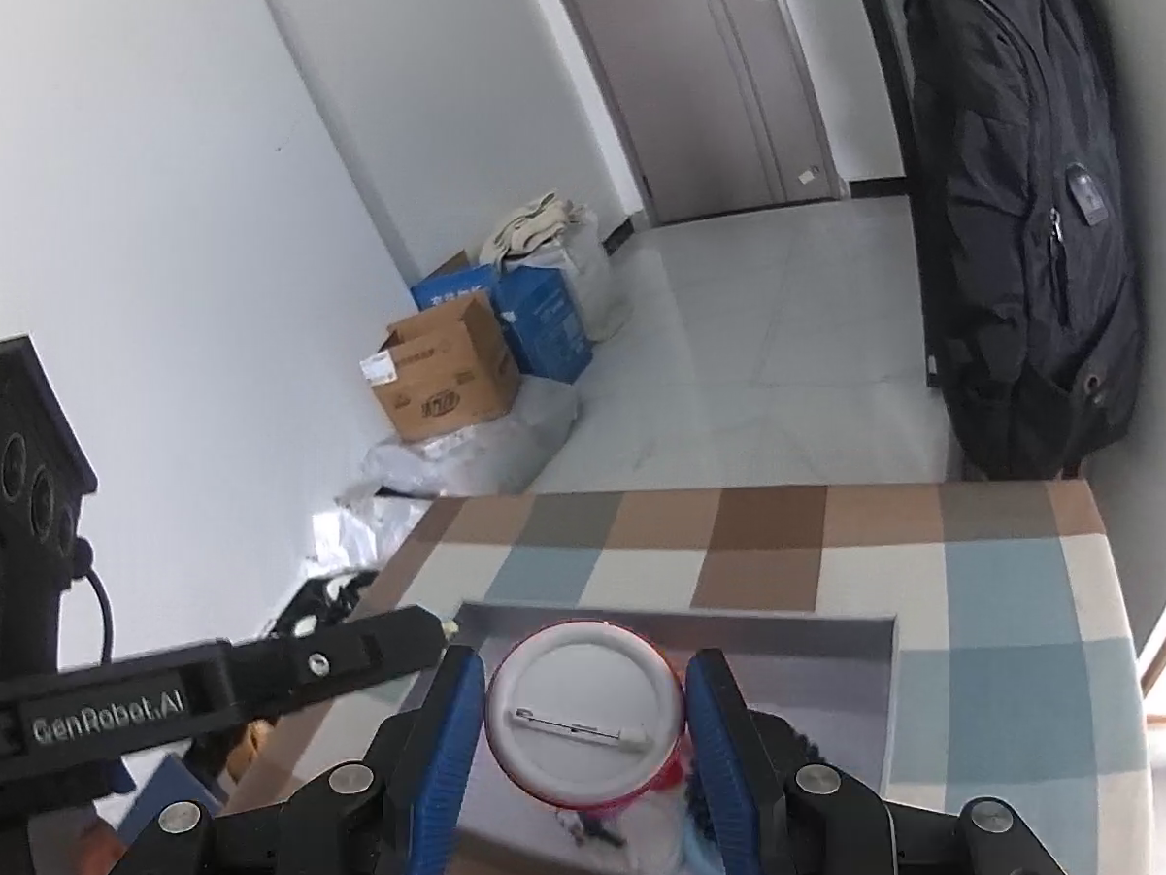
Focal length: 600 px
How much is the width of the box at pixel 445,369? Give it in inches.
11.6in
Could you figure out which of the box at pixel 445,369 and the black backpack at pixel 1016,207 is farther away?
The box
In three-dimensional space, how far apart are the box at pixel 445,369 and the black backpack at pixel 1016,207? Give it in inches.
40.8in
